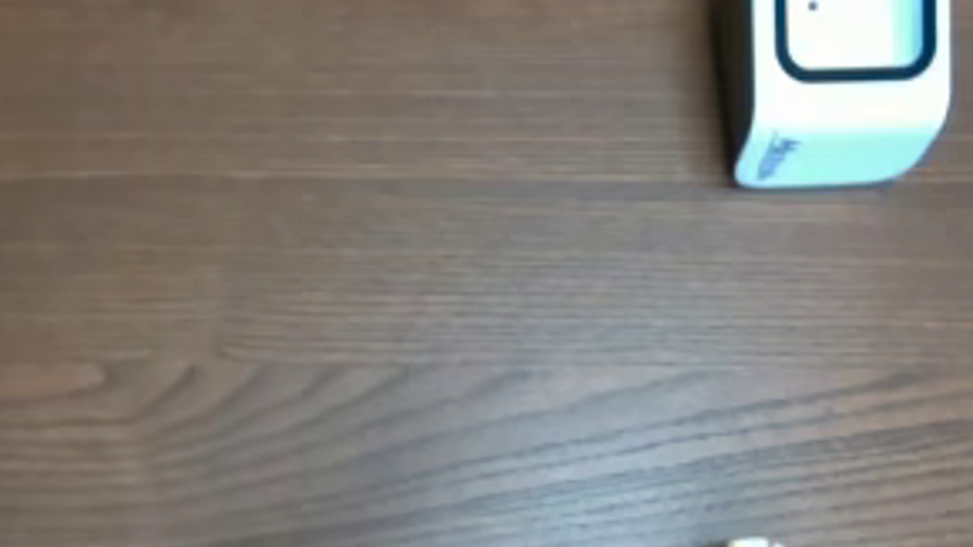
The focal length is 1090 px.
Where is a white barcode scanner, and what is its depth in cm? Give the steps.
Pixel: (833, 1)
Edges: (719, 23), (947, 23)
Size in pixels = 947 - 719 = 228 px
Actual size ≈ 10.0 cm
Depth = focal length × actual size / size in pixels = 1090 × 10.0 / 228 = 47.8 cm
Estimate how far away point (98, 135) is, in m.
0.50
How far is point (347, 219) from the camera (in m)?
0.50
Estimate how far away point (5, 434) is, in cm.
46.7
